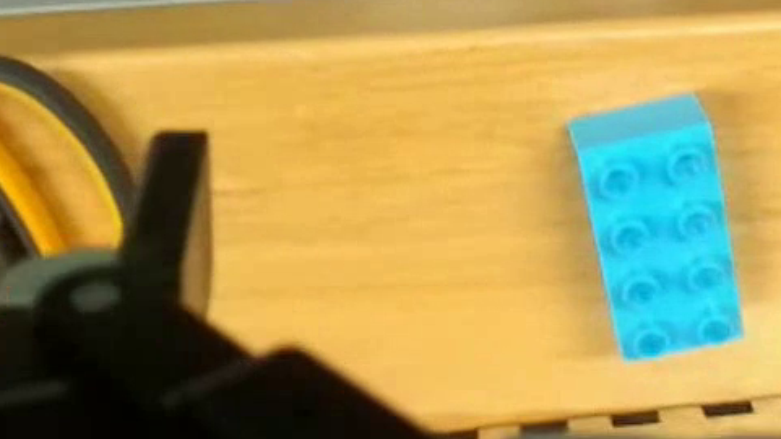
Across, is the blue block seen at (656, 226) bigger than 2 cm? Yes
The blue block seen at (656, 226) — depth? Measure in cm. Close to 31.2 cm.
